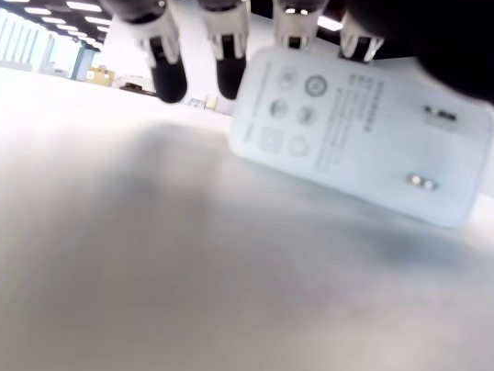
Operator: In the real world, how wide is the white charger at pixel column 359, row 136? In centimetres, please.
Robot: 2.8
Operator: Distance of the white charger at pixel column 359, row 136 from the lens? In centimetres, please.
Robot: 8.0
